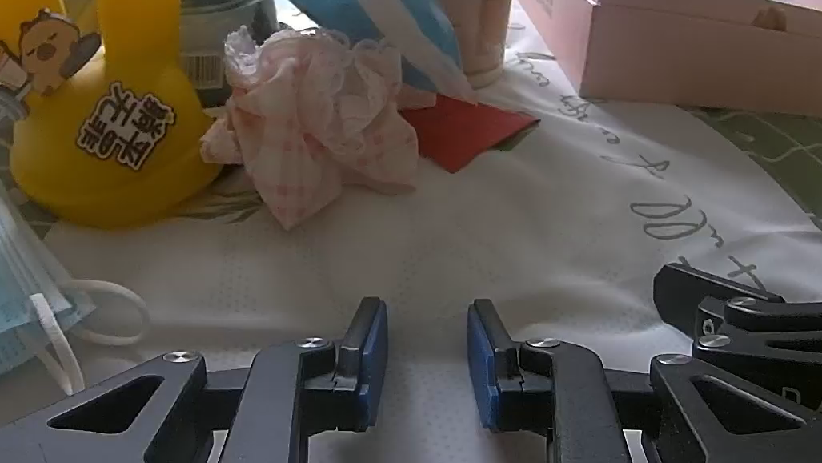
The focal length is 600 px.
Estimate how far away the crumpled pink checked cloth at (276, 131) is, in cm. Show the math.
Actual span: about 7.0 cm
Edge pixels: (203, 138), (403, 119)
Apparent span = sqrt((403 - 203)^2 + (138 - 119)^2) = 201 px
Distance = focal length * actual span / apparent span = 600 * 7.0 / 201 = 20.9 cm
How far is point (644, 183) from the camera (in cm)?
23.0
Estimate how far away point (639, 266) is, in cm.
18.8
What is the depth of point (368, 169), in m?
0.208
